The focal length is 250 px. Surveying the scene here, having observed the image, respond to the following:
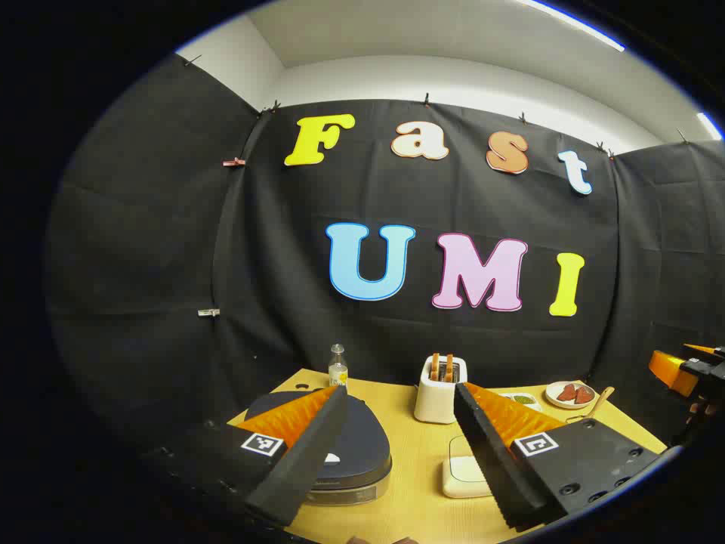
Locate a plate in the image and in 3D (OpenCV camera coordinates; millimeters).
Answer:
(572, 394), at (694, 491, 481)

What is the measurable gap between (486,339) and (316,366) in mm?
689

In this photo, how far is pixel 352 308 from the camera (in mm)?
905

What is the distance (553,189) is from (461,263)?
2.047ft

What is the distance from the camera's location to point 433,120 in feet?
2.894

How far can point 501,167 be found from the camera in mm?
818

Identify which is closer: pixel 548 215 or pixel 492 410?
pixel 492 410

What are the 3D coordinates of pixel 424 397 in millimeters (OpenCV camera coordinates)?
(144, 361, 516)

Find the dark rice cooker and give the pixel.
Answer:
[353,453]

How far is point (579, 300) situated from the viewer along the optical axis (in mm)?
722

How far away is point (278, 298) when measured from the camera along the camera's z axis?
0.923 meters

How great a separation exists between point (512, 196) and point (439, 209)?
33.6cm

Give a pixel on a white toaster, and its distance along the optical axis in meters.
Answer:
[439,393], 0.498 meters

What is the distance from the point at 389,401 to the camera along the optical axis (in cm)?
66.9

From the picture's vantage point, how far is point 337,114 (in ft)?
3.101

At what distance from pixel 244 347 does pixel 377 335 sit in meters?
0.603

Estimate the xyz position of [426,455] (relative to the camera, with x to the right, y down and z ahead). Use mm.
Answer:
(122, 485, 387)

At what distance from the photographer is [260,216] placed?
0.944m

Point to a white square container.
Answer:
(464, 472)

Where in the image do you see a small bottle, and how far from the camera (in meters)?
(337, 366), 0.704 meters

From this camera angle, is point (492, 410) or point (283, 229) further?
point (283, 229)

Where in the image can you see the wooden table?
(409, 499)
